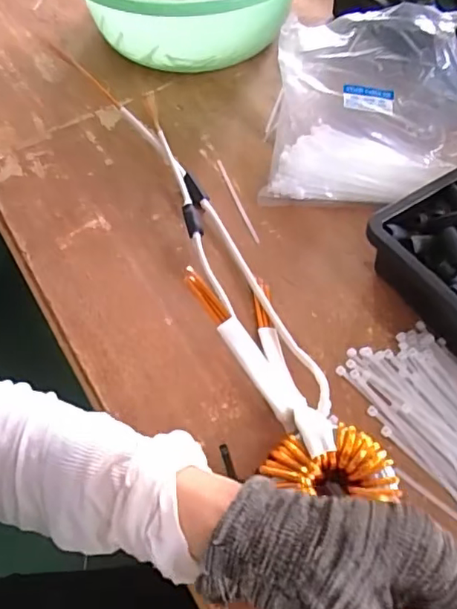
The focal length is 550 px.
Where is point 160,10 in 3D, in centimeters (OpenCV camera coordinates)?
(-6.9, -29.8, 53.2)

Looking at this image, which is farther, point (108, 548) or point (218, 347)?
point (218, 347)

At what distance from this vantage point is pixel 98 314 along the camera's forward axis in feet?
1.568

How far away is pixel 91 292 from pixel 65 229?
7.8 cm

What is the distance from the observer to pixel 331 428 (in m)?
0.378

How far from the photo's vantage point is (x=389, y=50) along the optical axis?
1.834 ft

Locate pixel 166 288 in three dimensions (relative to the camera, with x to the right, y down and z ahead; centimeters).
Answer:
(-5.6, -1.5, 49.8)

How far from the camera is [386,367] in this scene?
0.448 meters

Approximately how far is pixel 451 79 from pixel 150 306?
0.383 metres

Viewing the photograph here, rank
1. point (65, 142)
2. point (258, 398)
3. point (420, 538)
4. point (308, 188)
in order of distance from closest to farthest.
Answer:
point (420, 538) → point (258, 398) → point (308, 188) → point (65, 142)

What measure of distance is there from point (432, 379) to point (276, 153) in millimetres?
269

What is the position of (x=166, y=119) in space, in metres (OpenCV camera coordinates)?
(-0.070, -0.211, 0.612)

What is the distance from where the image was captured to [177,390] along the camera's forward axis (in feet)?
1.472

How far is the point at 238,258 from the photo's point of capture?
0.508m

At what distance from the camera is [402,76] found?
56.3cm

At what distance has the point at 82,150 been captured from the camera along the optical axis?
593mm

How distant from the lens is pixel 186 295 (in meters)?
0.491

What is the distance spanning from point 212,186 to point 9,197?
20.5cm

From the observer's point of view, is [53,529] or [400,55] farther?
[400,55]

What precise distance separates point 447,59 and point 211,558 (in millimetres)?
526

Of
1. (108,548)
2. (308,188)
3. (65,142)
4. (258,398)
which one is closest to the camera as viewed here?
(108,548)

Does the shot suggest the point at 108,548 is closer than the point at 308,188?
Yes

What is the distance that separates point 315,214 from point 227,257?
10.4 centimetres
